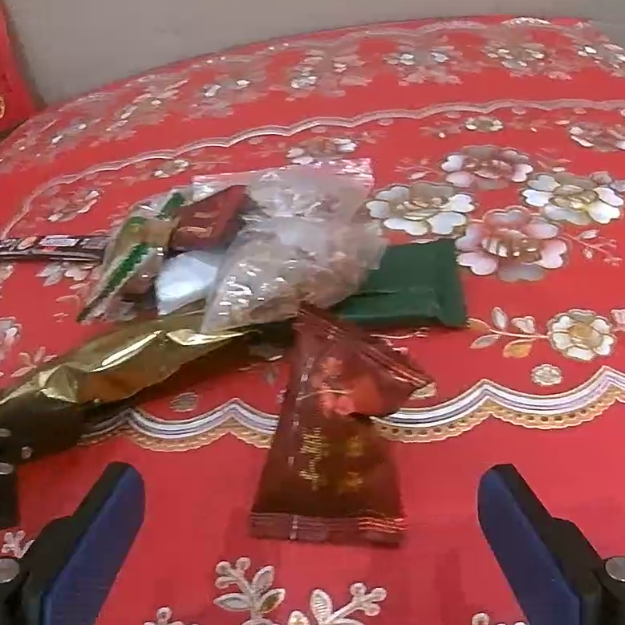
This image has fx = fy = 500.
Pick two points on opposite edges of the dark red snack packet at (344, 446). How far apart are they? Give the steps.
Actual size ≈ 7.0 cm
Opposite edges: (323, 541), (370, 336)
Size in pixels = √((370 - 323)² + (541 - 336)²) = 210 px
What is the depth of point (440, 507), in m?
0.155
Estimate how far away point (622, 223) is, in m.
0.224
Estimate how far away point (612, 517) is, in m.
0.135
